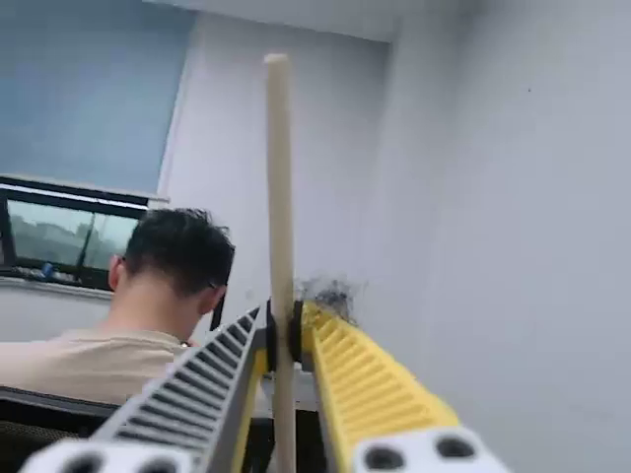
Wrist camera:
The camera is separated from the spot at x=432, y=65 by 211 centimeters.
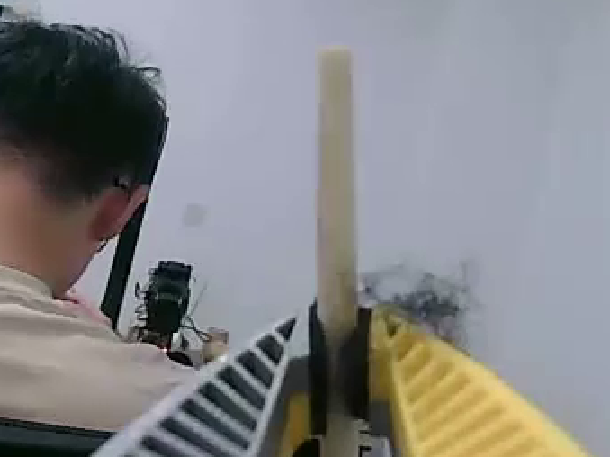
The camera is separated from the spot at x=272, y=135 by 221 centimeters.
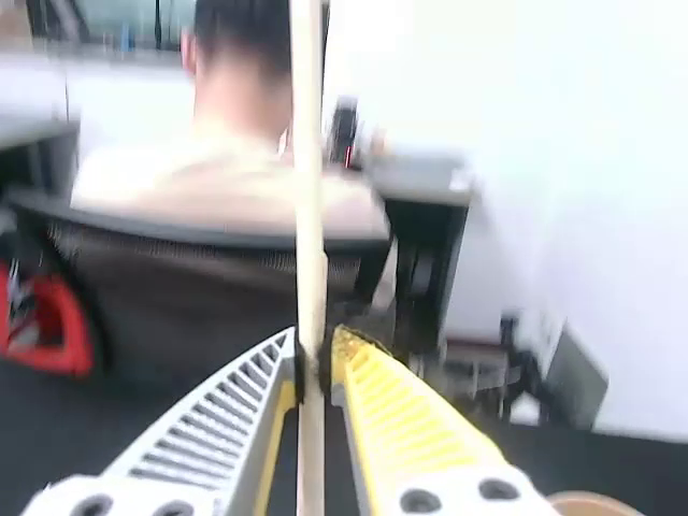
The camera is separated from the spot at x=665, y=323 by 111 centimeters.
